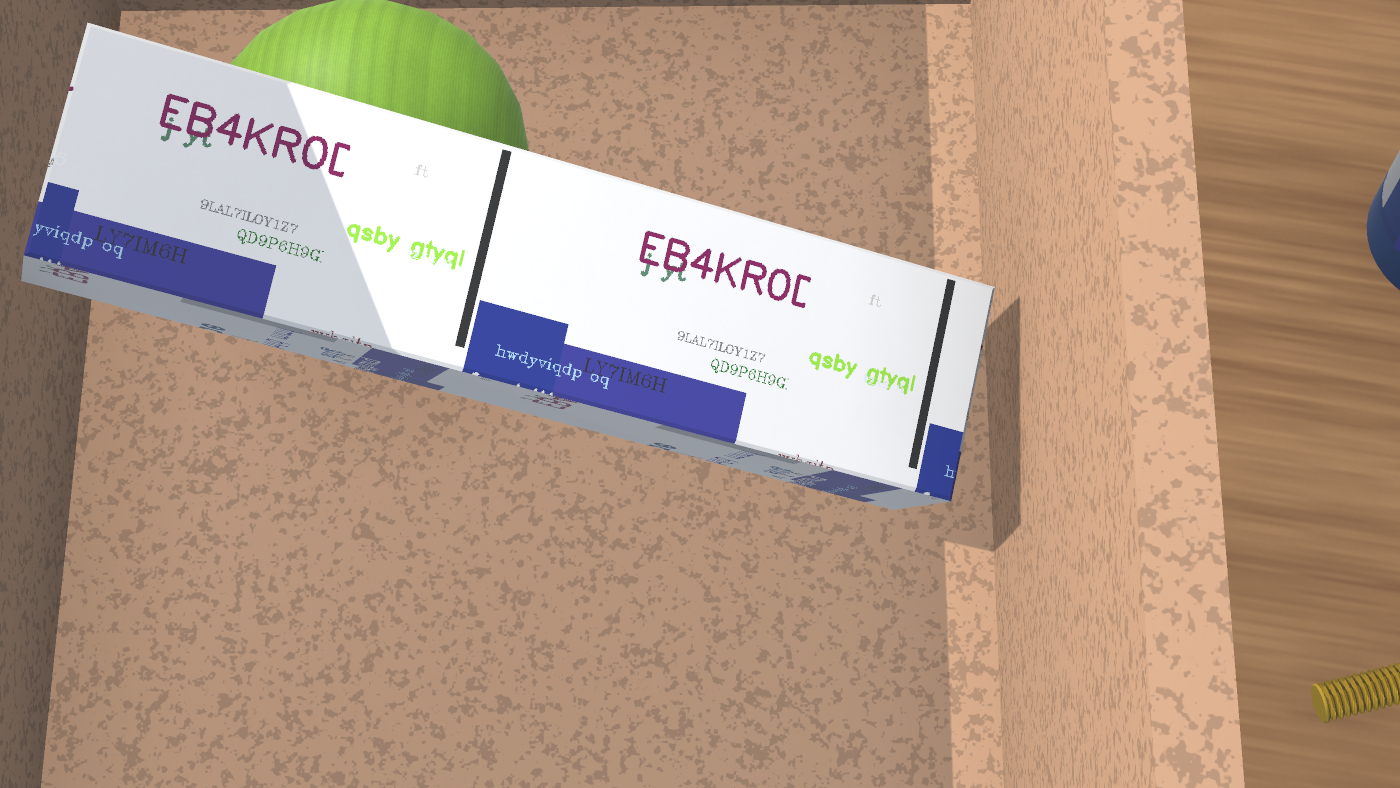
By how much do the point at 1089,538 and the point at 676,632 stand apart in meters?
0.184

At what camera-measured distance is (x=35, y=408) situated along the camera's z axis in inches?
22.80

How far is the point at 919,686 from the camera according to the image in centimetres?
58.6

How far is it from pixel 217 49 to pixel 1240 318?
0.934 feet

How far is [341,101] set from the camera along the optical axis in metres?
0.494

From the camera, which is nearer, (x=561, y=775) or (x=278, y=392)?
(x=561, y=775)

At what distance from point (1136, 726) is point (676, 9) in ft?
1.083

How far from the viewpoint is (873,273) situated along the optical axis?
52.4 centimetres

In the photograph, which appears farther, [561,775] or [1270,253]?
[1270,253]

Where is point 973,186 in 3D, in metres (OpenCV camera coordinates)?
(0.073, -0.055, 0.635)

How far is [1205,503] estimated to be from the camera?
0.374m

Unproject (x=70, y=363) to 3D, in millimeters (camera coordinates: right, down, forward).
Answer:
(-160, -8, 609)

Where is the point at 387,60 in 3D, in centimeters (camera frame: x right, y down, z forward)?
(-7.1, -7.5, 54.0)

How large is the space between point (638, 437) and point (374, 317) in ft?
0.238

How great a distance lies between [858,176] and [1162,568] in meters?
0.281

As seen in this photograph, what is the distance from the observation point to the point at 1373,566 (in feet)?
1.961

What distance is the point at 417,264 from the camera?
49.5 centimetres

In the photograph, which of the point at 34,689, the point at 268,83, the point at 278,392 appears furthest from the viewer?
the point at 278,392

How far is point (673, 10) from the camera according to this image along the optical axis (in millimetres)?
656

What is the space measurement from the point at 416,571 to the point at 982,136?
0.184 meters

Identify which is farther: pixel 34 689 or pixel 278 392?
pixel 278 392

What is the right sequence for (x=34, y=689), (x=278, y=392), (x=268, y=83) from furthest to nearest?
(x=278, y=392) → (x=34, y=689) → (x=268, y=83)

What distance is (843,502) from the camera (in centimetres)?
60.4
